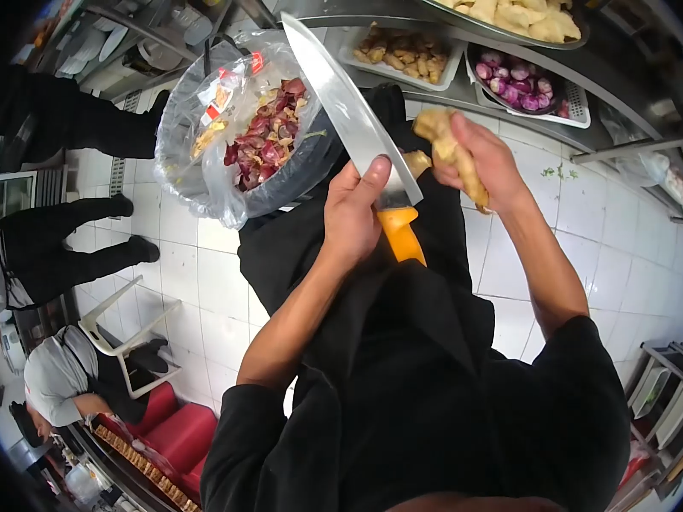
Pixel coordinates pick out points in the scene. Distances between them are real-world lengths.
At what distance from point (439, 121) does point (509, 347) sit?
3.332 ft

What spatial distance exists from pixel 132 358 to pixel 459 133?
5.052 feet

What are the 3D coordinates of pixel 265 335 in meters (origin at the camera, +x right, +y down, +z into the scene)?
(-0.099, 0.102, 0.319)

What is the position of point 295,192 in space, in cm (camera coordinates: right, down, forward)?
(-7.6, -10.3, 41.6)

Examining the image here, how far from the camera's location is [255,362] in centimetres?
31.5

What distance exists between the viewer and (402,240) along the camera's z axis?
0.280 metres

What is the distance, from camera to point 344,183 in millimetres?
256

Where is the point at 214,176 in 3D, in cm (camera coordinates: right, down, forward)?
(-22.2, -13.8, 40.4)

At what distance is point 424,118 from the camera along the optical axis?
21.6 cm

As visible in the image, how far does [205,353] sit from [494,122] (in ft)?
5.368

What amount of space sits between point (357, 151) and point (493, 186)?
14.4 centimetres

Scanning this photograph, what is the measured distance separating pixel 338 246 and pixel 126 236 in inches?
57.49

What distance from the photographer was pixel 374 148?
0.788ft

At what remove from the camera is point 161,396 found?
3.163 ft

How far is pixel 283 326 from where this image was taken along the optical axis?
304mm

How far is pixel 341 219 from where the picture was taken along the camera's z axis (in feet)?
0.807

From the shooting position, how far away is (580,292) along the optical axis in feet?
0.810
